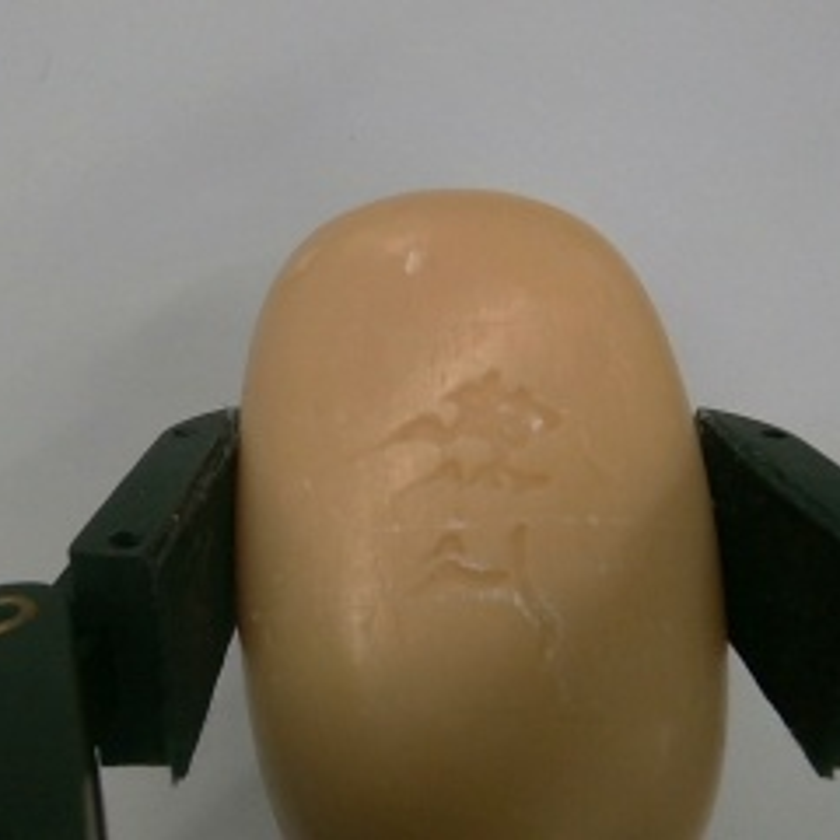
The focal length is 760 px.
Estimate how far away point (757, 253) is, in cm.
17.7
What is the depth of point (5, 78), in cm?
19.0
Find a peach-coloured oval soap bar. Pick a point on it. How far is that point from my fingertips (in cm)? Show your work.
Where the fingertips would meet: pixel (453, 470), depth ≈ 11.4 cm
Peach-coloured oval soap bar: pixel (484, 610), depth ≈ 7.6 cm
Forward = object depth − fingertip depth = 7.6 − 11.4 = -3.8 cm
Right of the fingertips ≈ 0.0 cm
Down from the fingertips ≈ 1.1 cm
Distance = √(forward² + right² + down²) = √((-3.8)² + 0.0² + 1.1²) = 4.0 cm
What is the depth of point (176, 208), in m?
0.177
